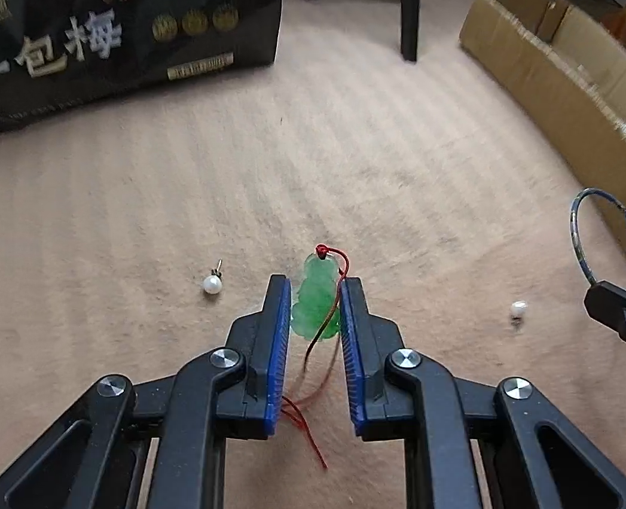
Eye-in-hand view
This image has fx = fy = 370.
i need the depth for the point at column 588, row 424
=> Around 14.6 centimeters.
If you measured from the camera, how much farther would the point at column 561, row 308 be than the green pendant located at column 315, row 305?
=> Around 5.5 centimeters.
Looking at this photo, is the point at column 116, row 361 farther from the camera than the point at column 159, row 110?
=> Nope.
